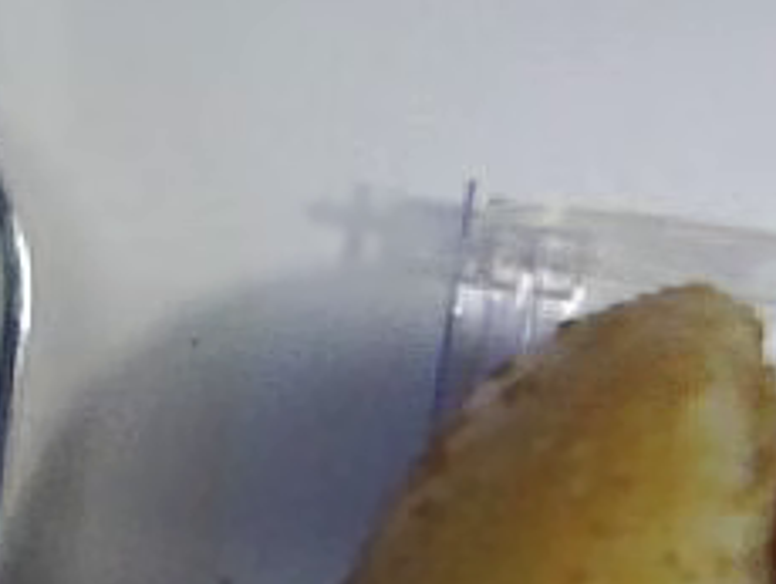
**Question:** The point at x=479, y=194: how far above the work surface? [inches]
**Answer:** 0

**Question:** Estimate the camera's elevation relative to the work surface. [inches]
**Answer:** 8

